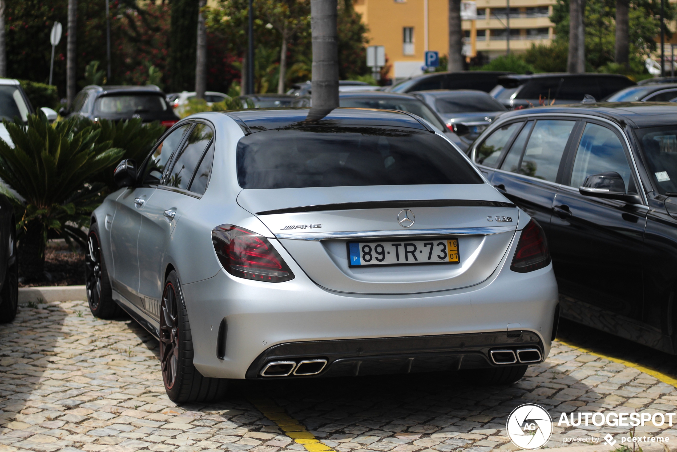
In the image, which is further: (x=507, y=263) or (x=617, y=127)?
(x=617, y=127)

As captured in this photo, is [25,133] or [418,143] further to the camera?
[25,133]

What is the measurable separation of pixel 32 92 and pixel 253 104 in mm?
17964

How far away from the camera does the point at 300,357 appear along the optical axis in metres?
4.21

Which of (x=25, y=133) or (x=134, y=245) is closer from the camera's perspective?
(x=134, y=245)

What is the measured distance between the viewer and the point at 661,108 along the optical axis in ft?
21.4

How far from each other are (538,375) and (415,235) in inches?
72.9

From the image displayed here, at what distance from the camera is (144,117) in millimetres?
19031

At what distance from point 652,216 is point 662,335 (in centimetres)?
73

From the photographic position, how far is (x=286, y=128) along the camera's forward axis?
5.12 metres

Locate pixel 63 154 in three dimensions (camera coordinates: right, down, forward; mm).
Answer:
(-2526, -654, 8227)

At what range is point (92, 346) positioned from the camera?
6414 millimetres

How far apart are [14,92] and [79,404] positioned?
7692mm

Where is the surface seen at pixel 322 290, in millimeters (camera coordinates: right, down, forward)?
(-74, 301, 4176)

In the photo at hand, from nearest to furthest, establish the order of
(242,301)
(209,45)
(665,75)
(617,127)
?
(242,301) → (617,127) → (665,75) → (209,45)

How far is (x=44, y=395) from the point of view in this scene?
5211 millimetres

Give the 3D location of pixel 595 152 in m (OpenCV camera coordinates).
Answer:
(1.83, -0.52, 6.37)

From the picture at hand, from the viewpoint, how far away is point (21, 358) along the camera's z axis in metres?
6.06

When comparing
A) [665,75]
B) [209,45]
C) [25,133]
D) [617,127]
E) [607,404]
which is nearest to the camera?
[607,404]

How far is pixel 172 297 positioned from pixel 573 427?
2.23m

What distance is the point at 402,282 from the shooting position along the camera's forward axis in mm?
4250

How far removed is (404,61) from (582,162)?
70.6 metres

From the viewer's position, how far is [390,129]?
5.26 meters
